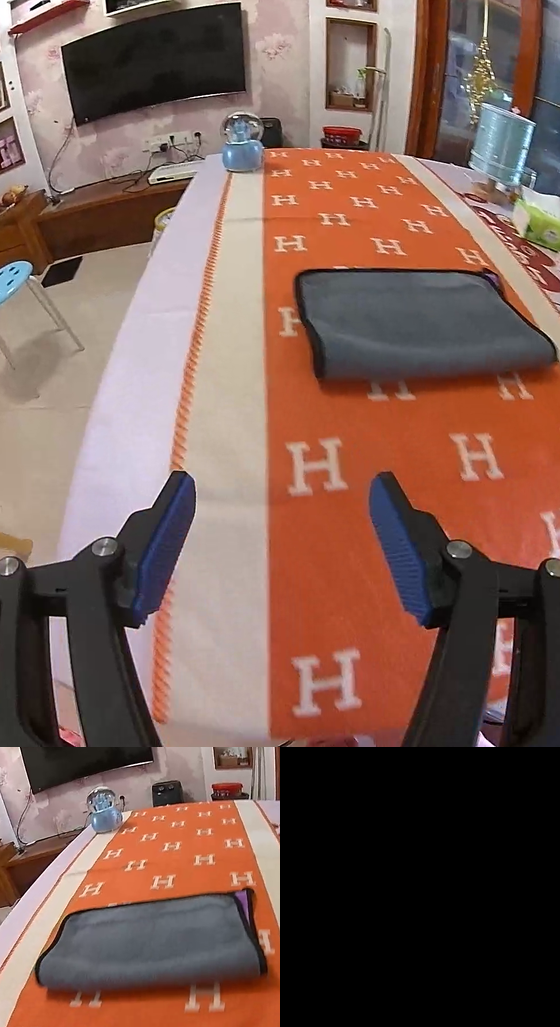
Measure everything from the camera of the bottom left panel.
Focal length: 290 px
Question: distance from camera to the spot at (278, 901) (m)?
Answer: Maybe 0.416 meters.

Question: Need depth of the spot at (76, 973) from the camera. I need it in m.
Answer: It's about 0.347 meters away.

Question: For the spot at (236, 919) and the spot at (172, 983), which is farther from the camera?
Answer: The spot at (236, 919) is more distant.

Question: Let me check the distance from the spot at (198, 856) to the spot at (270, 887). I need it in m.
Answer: approx 0.194 meters

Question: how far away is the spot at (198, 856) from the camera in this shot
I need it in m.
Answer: Somewhere near 0.612 meters.

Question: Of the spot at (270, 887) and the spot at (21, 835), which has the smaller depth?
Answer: The spot at (270, 887).

